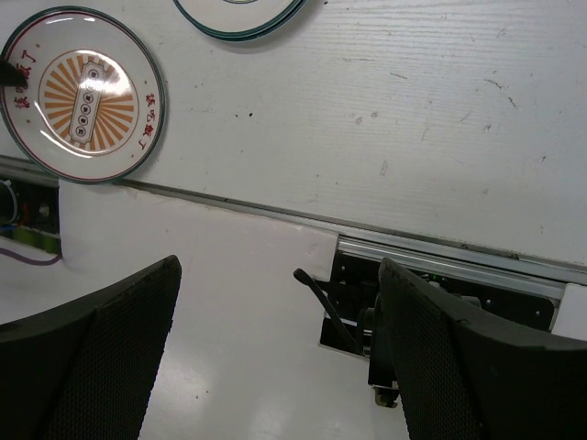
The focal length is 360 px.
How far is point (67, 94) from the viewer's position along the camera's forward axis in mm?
449

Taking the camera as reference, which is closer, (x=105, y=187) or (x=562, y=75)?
(x=562, y=75)

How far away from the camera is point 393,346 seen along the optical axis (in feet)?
0.42

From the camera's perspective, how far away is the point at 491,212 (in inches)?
12.42

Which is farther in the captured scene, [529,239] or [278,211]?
[278,211]

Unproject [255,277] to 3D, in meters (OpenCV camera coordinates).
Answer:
(-0.044, 0.059, 0.412)

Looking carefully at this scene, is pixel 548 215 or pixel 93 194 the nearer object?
pixel 548 215

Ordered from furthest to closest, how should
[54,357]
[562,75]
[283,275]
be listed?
[283,275], [562,75], [54,357]

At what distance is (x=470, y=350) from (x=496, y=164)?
0.28m

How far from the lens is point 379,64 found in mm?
329

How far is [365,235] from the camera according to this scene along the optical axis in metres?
0.36

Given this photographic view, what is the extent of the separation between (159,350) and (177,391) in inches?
16.66

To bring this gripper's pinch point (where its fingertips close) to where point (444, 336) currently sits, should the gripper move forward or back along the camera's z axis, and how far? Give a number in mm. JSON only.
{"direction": "back", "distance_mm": 62}

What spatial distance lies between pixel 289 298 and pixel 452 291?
0.17 meters

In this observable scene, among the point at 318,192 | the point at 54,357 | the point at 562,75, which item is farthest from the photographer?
the point at 318,192

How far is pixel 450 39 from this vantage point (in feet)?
1.00

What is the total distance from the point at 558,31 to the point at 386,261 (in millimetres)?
272

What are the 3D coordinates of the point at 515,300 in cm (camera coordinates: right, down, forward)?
(19.9, 6.7, 32.1)

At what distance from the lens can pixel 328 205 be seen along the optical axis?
0.37 meters

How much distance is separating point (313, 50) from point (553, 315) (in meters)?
0.33

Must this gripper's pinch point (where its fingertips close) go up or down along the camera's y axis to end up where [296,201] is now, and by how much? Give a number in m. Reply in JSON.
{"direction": "up", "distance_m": 0.042}

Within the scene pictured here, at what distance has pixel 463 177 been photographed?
319 mm

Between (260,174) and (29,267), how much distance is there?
43.2cm

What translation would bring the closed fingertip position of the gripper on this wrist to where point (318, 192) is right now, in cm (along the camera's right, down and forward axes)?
(3.2, -5.1, 22.1)

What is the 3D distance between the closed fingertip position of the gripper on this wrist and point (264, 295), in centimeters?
27.1

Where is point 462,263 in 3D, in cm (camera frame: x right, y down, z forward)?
(15.8, 3.6, 33.3)

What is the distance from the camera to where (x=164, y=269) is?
12.9cm
